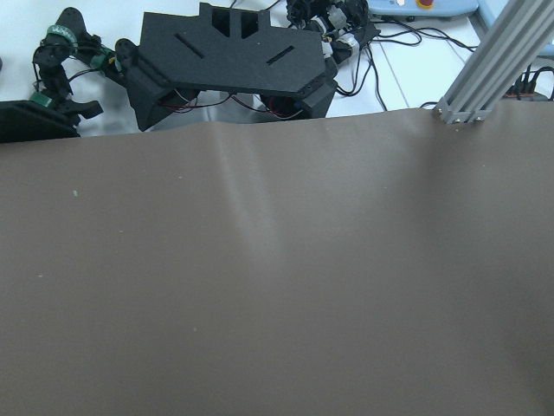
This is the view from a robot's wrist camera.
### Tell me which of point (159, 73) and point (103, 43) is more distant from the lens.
Point (103, 43), it's more distant.

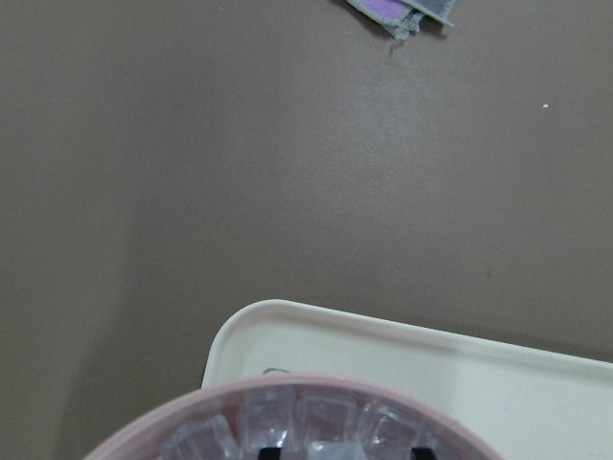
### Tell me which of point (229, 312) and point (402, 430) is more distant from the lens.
Point (229, 312), it's more distant.

